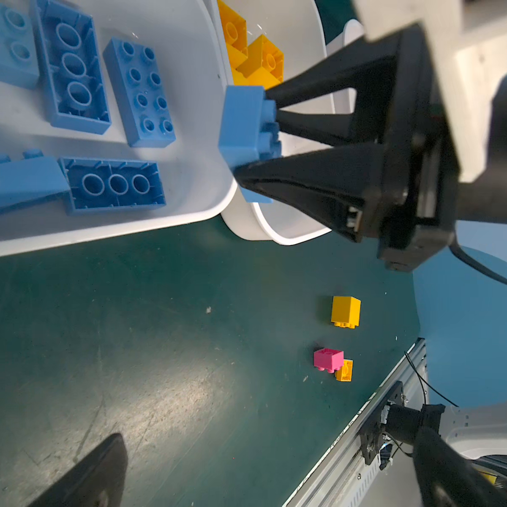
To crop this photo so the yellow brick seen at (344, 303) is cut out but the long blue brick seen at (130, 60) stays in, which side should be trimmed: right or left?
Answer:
right
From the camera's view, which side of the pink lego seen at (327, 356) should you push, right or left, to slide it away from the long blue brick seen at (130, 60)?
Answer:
left
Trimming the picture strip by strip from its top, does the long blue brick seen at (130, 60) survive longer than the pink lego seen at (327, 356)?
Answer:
no
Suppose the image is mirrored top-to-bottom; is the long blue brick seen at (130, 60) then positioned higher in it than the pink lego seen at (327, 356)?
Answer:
no
